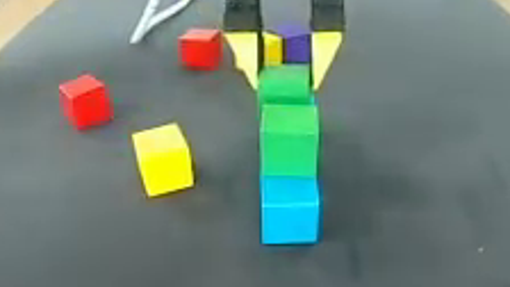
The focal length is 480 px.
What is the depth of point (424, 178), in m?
0.308
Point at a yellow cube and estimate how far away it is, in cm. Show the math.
Location: (162, 151)
Edge pixels: (157, 129), (172, 189)
Apparent span = sqrt((172 - 157)**2 + (189 - 129)**2) = 62 px
Real span ~ 3.8 cm
Distance from the camera = focal length * real span / apparent span = 480 * 3.8 / 62 = 29.4 cm
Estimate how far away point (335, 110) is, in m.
0.374
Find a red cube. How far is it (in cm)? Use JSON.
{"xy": [85, 99], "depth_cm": 35.1}
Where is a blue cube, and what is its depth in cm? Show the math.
Location: (288, 197)
Edge pixels: (289, 177), (292, 241)
Apparent span = sqrt((292 - 289)**2 + (241 - 177)**2) = 64 px
Real span ~ 3.4 cm
Distance from the camera = focal length * real span / apparent span = 480 * 3.4 / 64 = 25.5 cm
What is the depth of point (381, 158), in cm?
32.5
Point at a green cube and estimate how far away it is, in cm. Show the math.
Location: (288, 126)
Edge pixels: (289, 105), (289, 176)
Apparent span = 176 - 105 = 71 px
Real span ~ 3.8 cm
Distance from the camera = focal length * real span / apparent span = 480 * 3.8 / 71 = 25.7 cm
